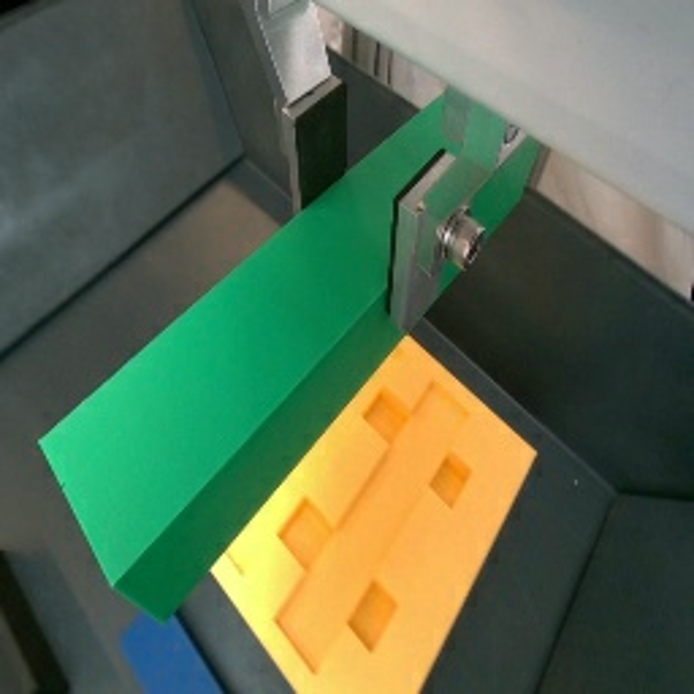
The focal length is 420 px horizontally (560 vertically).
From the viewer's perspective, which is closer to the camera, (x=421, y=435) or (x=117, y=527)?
(x=117, y=527)

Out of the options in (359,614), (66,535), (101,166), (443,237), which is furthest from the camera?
(101,166)

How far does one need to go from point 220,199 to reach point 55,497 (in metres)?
0.316

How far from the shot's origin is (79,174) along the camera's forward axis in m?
0.473

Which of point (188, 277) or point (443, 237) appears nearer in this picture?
point (443, 237)

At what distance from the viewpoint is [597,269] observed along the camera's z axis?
1.072 ft

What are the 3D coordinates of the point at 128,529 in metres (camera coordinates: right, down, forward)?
(-0.052, 0.034, 0.104)

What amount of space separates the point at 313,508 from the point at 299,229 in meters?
0.233

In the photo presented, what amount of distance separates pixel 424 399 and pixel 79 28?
480mm

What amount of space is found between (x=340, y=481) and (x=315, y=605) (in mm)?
72

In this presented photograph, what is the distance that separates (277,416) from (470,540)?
253mm

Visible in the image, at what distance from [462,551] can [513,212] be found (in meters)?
0.212

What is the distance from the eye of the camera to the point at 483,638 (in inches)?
13.66

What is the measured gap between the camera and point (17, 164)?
0.441 m

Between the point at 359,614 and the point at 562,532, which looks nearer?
the point at 359,614

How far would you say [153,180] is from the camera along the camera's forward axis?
1.693ft

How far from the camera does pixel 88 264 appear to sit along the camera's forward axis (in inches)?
18.92

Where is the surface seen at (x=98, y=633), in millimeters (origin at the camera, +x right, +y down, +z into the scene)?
(-196, 175, 341)

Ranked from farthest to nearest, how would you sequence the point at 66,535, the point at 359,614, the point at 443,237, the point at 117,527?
the point at 66,535 > the point at 359,614 > the point at 443,237 > the point at 117,527

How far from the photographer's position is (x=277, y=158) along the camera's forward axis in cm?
53.8

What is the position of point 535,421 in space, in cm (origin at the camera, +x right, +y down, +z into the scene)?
(20.0, 5.7, 42.9)

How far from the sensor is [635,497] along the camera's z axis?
1.240 feet

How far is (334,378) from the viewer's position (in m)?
0.145
